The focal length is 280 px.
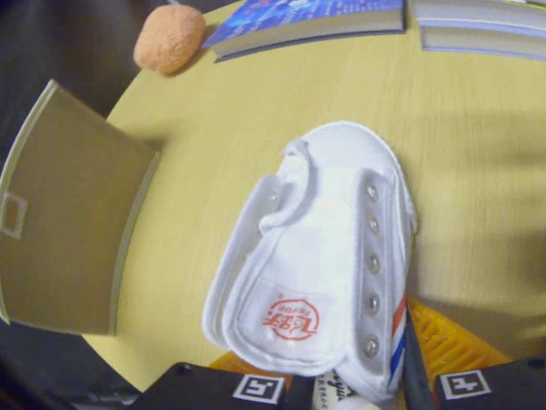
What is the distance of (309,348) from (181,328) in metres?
0.175

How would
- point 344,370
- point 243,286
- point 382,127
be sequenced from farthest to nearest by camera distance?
point 382,127 > point 243,286 > point 344,370

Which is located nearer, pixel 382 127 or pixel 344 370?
pixel 344 370

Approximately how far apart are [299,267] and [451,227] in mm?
101

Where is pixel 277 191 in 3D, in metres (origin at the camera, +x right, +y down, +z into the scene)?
(0.002, -0.007, 0.138)

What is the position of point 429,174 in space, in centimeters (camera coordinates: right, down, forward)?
(10.0, -2.3, 16.1)

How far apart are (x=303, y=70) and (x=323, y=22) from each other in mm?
75

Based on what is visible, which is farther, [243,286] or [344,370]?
[243,286]

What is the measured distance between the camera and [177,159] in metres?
0.292

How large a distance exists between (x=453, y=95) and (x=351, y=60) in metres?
0.112

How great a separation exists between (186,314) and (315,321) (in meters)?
0.165

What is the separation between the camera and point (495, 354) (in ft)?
0.195

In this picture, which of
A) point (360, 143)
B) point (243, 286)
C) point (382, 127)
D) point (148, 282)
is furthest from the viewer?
point (148, 282)

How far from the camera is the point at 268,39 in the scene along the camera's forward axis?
0.293m

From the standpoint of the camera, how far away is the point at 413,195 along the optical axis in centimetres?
16.2

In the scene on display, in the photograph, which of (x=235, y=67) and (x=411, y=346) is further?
(x=235, y=67)

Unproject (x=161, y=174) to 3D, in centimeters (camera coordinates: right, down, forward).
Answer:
(-12.7, -3.7, 29.8)

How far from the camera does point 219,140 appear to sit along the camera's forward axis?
10.61 inches

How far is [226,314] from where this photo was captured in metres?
0.103

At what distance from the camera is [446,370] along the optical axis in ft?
0.201

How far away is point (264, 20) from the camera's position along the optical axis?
0.288m

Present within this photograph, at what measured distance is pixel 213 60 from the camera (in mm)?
357

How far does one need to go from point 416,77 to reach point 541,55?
13.7 centimetres
